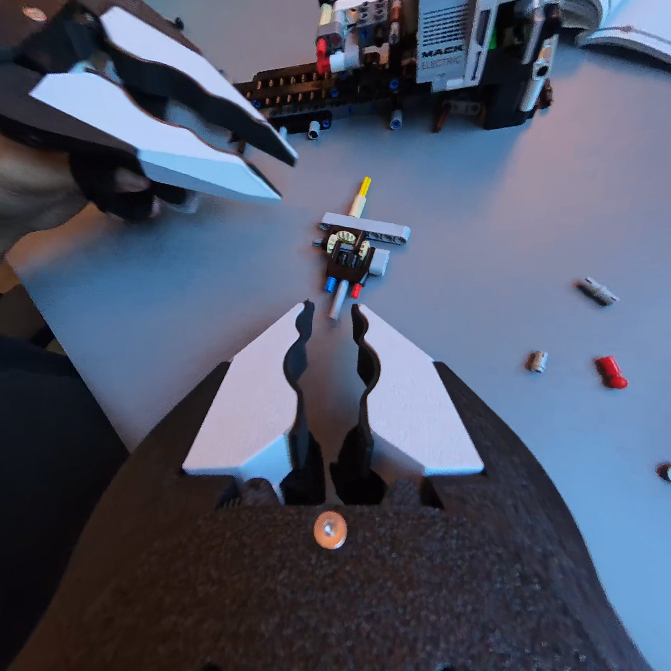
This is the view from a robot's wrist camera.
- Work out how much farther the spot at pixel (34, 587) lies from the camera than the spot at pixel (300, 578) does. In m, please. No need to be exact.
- 0.09 meters.
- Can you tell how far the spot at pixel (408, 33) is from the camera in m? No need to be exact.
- 0.15 meters.
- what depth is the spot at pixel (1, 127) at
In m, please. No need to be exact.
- 0.11 meters.
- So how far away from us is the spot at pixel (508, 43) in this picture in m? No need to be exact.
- 0.14 meters.
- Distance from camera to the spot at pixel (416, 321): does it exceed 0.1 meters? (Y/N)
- Y.
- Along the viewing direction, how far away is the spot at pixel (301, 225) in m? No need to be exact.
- 0.19 meters.
